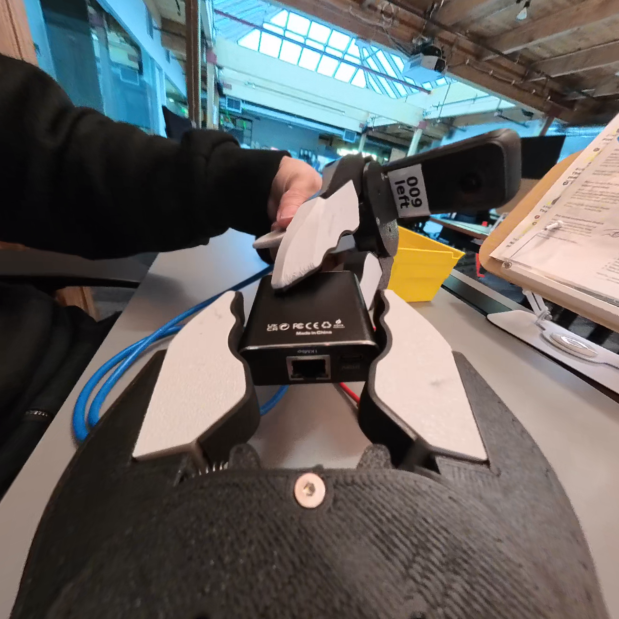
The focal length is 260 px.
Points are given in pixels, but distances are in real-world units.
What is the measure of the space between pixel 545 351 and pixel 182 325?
20.46 inches

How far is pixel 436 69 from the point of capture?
422.0 centimetres

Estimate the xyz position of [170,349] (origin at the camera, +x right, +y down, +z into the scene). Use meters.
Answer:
(-0.047, 0.014, 0.089)

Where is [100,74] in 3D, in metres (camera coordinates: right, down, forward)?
(-3.258, -3.654, 4.040)

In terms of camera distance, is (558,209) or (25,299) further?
(558,209)

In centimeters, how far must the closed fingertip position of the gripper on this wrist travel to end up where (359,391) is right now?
14.9

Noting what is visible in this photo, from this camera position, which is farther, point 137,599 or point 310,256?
point 310,256

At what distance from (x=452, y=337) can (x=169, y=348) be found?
1.331ft

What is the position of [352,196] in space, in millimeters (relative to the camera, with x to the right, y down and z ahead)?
(27, -72, 164)

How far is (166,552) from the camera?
0.139ft

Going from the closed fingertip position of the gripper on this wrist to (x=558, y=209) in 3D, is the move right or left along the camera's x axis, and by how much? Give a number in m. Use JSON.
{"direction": "right", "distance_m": 0.388}

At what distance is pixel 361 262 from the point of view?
0.574 ft

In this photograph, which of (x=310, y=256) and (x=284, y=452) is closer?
(x=310, y=256)

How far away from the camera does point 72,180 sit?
0.764ft

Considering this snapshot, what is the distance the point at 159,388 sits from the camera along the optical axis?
2.95 inches

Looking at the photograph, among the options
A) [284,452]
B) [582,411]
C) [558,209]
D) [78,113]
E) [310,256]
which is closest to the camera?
[310,256]

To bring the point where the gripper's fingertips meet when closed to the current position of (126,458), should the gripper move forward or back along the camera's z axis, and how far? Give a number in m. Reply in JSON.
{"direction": "back", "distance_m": 0.086}

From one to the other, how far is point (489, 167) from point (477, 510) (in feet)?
0.60

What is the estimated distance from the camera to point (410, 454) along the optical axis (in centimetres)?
6.5

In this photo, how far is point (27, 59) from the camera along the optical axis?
1.910 ft

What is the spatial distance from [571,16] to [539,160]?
4.34 metres

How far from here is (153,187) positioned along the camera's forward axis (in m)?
0.24

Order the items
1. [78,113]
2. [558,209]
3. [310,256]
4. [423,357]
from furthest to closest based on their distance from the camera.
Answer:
[558,209] > [78,113] > [310,256] > [423,357]

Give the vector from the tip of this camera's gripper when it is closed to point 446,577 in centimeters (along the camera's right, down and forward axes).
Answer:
(2.1, 4.9, -10.4)

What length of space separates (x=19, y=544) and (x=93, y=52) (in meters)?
6.25

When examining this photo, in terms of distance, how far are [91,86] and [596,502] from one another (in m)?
6.36

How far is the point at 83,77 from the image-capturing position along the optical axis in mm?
3941
